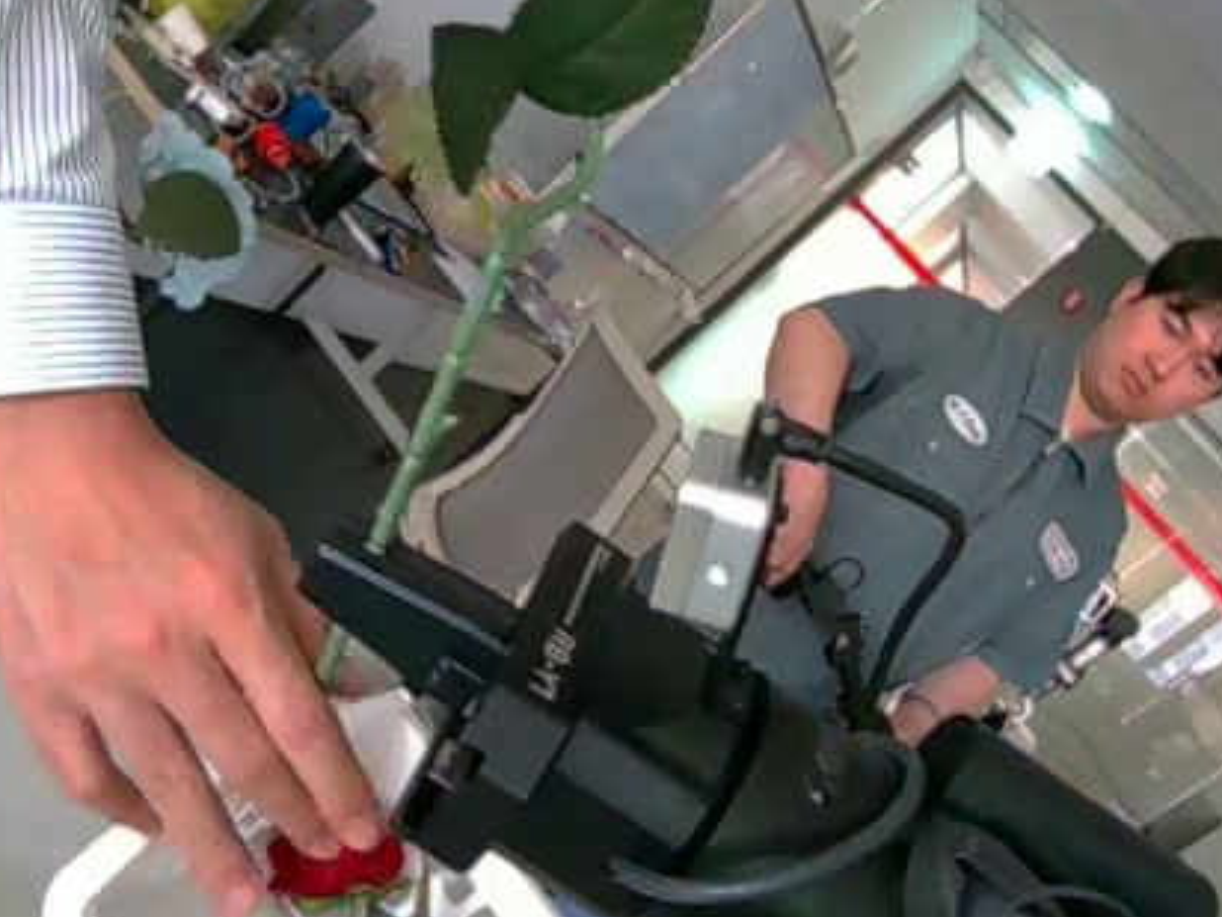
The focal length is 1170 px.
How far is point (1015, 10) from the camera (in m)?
4.629
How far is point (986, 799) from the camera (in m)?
0.323
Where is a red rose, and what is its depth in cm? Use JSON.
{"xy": [369, 871], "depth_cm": 73.5}
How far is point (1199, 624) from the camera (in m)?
4.991
